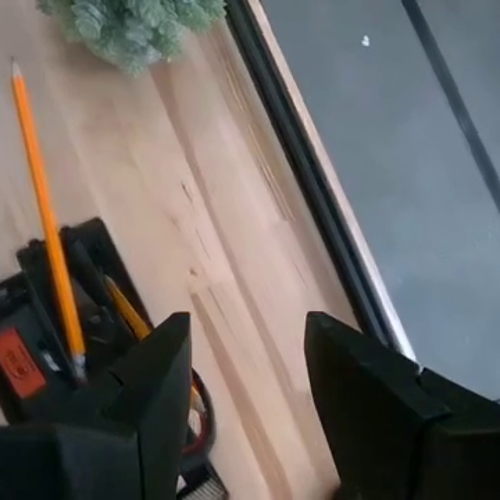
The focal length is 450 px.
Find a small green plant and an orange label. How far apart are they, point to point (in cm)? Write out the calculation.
Small green plant: pixel (131, 29), depth ≈ 30.8 cm
Orange label: pixel (7, 347), depth ≈ 32.2 cm
Offset across the image ≈ 24.0 cm
Depth offset = 32.2 - 30.8 = 1.4 cm
Distance = √(offset across the image² + depth offset²) = √(24.0² + 1.4²) = 24.0 cm
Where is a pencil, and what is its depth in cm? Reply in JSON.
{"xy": [63, 292], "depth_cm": 25.8}
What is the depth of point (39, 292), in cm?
26.5
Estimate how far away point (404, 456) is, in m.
0.06
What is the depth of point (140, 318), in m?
0.28
